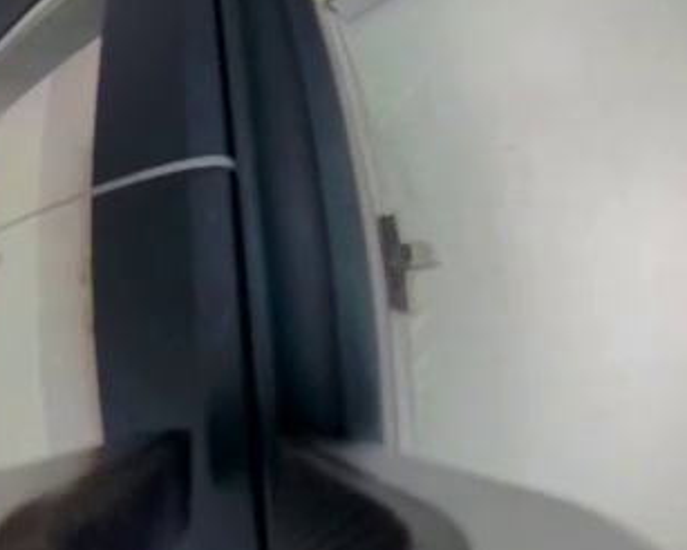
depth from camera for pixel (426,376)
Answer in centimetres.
Approximately 41.3 cm
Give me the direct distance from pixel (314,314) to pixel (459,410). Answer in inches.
Approximately 13.7 in
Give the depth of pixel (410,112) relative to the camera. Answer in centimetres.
Approximately 42.7 cm
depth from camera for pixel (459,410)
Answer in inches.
Approximately 15.6 in
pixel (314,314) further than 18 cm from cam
No
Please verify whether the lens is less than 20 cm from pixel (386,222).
No
